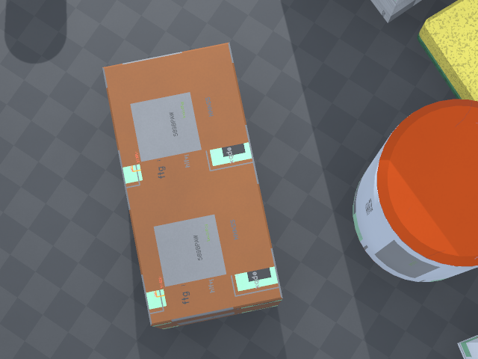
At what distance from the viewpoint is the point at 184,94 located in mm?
492

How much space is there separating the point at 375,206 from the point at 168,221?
9.5cm

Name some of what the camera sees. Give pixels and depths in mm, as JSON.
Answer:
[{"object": "box", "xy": [192, 187], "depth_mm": 485}]

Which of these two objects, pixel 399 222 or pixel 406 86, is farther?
pixel 406 86

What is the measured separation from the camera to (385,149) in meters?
0.459

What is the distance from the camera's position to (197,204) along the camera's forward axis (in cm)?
48.3

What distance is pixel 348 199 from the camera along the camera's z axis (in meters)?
0.564

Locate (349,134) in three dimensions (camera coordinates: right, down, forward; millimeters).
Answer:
(60, -24, 570)

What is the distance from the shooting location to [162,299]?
47.6cm

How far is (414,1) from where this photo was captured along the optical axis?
570 mm

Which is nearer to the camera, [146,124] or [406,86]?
[146,124]

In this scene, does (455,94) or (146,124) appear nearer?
(146,124)

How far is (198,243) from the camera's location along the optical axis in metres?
0.480

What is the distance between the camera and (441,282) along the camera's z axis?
1.826 ft

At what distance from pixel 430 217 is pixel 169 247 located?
11.9 cm

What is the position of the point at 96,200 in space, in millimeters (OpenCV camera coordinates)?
(-77, 11, 564)

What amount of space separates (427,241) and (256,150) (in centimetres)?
14.5

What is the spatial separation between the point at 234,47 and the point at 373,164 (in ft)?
0.416
